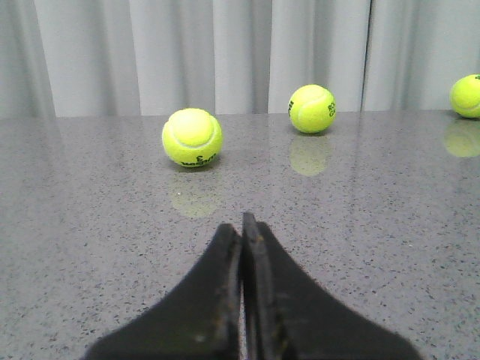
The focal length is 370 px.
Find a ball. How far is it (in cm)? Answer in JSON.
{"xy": [192, 139], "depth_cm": 40.2}
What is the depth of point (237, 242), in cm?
11.0
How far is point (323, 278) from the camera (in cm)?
24.3
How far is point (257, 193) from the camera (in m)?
0.369
